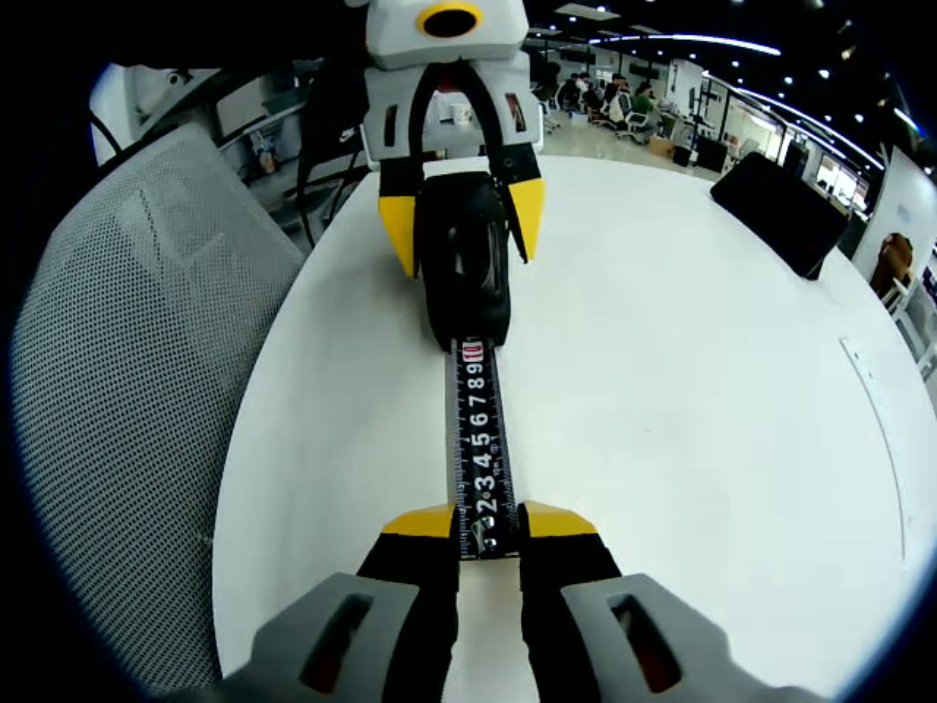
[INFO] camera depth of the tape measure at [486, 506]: 12cm
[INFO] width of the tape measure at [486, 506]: 2cm
